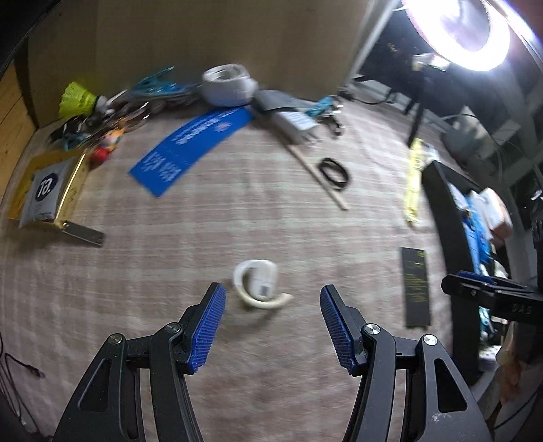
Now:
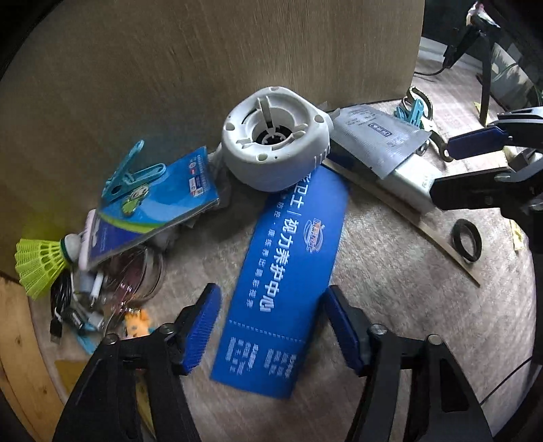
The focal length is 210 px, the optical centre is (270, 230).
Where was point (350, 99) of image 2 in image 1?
[284, 89]
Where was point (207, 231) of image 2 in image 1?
[176, 113]
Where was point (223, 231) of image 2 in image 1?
[183, 115]
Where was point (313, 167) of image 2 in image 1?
[234, 95]
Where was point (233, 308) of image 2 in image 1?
[164, 141]
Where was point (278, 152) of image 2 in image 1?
[220, 81]
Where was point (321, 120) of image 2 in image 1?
[246, 77]
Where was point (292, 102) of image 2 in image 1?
[238, 70]
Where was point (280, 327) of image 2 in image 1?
[181, 154]
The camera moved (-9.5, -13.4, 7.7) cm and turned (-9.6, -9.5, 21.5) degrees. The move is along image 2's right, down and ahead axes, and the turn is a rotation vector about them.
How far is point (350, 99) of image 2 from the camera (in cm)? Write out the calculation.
Same point in image 1: (284, 89)
Lens distortion: too large to triangulate
Estimated depth ≈ 14.1 cm
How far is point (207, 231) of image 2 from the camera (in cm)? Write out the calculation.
Same point in image 1: (176, 113)
Lens distortion: too large to triangulate
Estimated depth ≈ 13.3 cm
